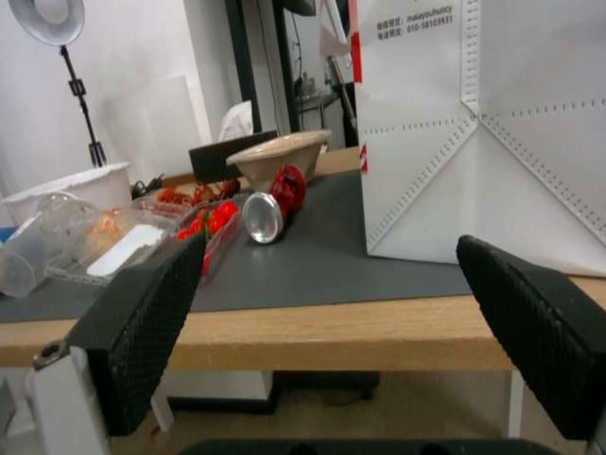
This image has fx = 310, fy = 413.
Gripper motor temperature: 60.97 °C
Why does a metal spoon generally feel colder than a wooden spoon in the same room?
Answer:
Metal conducts heat away from the hand faster than wood does.
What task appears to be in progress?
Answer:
Possibly picking up a tabletop item
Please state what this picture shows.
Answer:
The picture shows a gripper's two dark fingers in front of a table holding a red can lying on its side, a beige bowl, clear plastic containers and a large white panelled object.
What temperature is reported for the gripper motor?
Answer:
60.97 °C
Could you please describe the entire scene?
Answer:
A table with a wooden edge and a dark grey surface holds a red can on its side, a beige bowl, clear plastic containers with red items, and a white tub. A large white object with printed text and rows of small marks stands on the right. Two dark gripper fingers frame the view, and a ring-shaped lamp on a stand is visible at the upper left.
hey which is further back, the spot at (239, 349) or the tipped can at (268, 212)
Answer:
The tipped can at (268, 212).
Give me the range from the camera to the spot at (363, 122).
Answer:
263 millimeters.
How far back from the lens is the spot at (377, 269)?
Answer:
265 millimeters.
